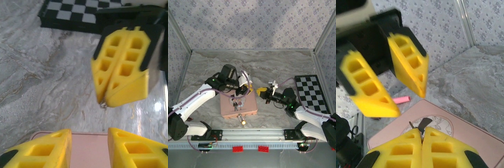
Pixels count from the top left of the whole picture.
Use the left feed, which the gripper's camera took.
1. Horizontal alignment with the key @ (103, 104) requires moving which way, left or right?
Right.
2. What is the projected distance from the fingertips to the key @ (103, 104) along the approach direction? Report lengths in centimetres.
3.5cm.
